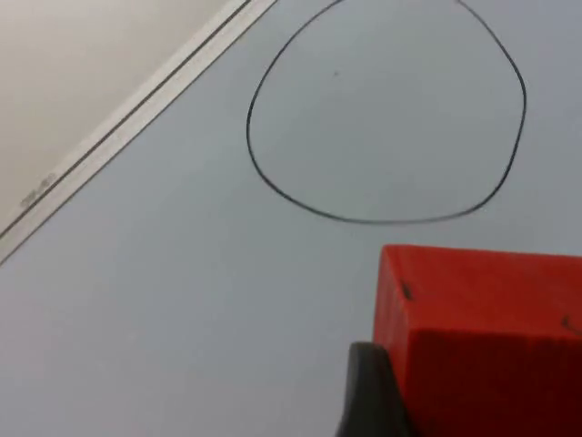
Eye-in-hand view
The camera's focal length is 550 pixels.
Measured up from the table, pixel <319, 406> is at zero centimetres.
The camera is twenty-seven centimetres above the table.
